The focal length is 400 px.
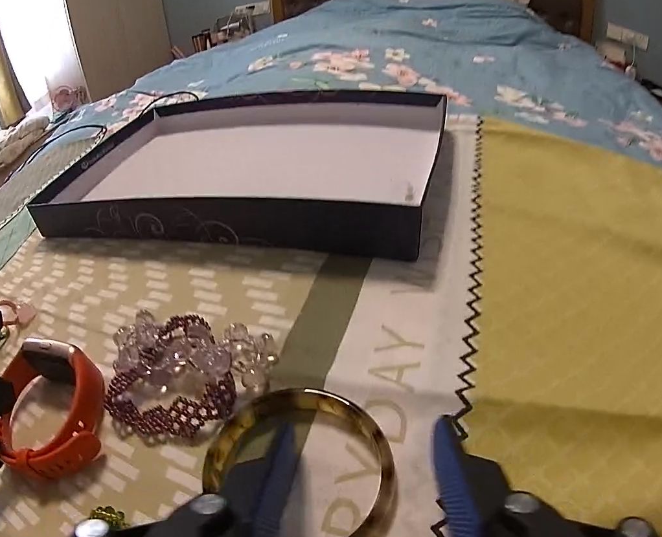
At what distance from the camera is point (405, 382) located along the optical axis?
138mm

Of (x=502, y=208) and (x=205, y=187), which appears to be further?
(x=205, y=187)

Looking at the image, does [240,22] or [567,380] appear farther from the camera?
[240,22]

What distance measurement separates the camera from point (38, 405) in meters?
0.147

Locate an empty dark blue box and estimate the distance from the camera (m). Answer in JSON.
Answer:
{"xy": [243, 221], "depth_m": 0.202}

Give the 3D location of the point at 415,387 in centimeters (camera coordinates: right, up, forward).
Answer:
(3.0, -4.2, 13.5)

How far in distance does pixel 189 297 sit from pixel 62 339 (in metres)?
0.079

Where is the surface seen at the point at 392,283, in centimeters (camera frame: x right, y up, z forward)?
(2.8, -0.6, 18.0)

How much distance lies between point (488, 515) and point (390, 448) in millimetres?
54

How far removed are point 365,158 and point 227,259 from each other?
12.8 centimetres

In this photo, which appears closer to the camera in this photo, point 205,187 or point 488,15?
point 205,187

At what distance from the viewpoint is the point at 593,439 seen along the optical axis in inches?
4.20

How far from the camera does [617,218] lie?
0.206 metres

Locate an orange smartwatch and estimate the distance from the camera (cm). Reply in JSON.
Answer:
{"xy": [56, 396], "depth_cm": 15.0}

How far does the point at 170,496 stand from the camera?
113mm

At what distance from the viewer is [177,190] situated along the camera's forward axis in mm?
277

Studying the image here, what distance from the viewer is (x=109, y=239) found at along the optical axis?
9.65 inches

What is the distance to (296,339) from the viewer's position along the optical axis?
160 mm

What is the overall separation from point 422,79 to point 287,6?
71.37 inches
